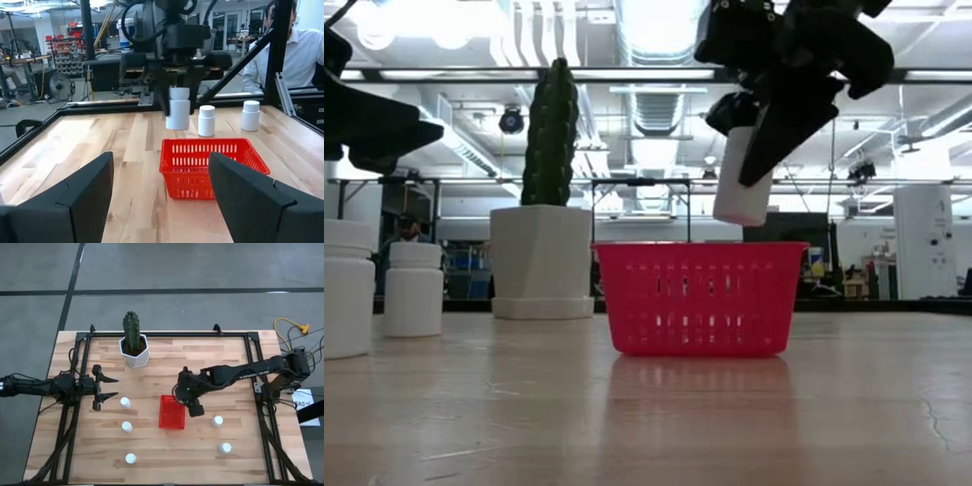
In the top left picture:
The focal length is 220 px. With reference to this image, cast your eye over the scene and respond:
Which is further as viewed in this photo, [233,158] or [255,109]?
[255,109]

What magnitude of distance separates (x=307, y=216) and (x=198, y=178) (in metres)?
0.321

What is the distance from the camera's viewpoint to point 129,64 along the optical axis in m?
0.361

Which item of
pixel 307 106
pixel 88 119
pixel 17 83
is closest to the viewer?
pixel 88 119

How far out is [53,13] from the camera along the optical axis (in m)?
3.672

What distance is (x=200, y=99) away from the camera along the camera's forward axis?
87.7 cm

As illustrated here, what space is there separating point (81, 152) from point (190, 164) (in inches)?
10.65

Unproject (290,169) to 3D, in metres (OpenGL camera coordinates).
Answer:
(0.268, -0.100, -0.479)

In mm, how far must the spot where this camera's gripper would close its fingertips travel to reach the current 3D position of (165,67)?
280

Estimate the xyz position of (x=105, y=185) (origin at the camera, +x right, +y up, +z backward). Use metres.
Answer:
(-0.023, -0.026, -0.086)

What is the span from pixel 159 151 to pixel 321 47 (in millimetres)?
1053

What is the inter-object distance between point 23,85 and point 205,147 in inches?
159.78

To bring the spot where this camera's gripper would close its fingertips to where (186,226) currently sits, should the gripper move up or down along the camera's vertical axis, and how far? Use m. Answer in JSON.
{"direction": "down", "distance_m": 0.140}

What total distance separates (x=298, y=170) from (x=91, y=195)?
50.9 centimetres

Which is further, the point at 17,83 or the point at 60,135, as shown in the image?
the point at 17,83

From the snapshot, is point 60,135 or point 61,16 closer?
point 60,135

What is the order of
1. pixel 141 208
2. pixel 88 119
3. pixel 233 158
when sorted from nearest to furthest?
pixel 141 208
pixel 233 158
pixel 88 119

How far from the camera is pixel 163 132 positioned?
2.185 ft

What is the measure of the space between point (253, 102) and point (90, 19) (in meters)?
0.819

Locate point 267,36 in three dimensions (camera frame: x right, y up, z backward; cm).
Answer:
(37.8, 30.7, -82.2)

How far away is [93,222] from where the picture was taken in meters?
0.072

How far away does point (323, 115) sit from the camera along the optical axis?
95.8cm

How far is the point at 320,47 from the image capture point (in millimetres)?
1126

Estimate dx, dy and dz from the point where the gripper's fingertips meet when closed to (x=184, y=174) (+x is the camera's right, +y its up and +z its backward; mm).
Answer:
(36, -67, -256)

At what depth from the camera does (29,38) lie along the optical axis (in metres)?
3.682

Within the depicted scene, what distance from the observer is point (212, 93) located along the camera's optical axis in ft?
2.892

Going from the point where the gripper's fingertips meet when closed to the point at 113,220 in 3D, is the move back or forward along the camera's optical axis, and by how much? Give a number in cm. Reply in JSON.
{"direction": "forward", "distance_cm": 22.3}
